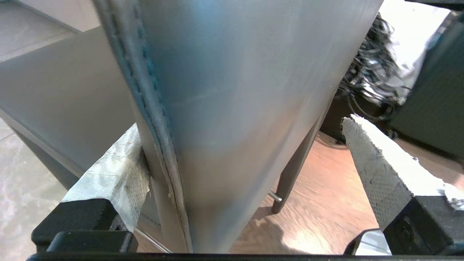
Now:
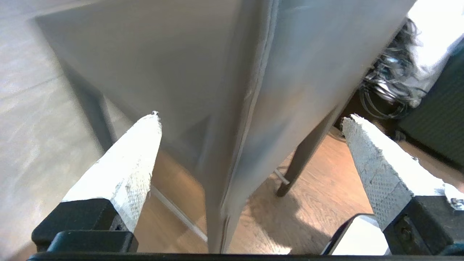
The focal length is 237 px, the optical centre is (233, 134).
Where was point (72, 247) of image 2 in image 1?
on the gripper
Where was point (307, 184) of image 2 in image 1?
[308, 200]
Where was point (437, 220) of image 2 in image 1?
on the gripper
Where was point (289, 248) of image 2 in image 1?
out of view
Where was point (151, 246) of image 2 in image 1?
out of view
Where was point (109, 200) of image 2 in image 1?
on the gripper
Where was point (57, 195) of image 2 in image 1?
out of view
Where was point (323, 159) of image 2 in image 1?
[320, 170]
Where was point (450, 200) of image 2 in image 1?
on the gripper
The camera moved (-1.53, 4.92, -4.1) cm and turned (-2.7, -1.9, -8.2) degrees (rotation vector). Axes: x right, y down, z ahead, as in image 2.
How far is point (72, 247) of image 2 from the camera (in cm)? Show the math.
Match in image 1: it moves with the camera, so can't triangulate
Depth by eye ~ 6.2 cm
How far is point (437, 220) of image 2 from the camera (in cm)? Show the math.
Match in image 1: it moves with the camera, so can't triangulate
Depth by eye ~ 6.8 cm
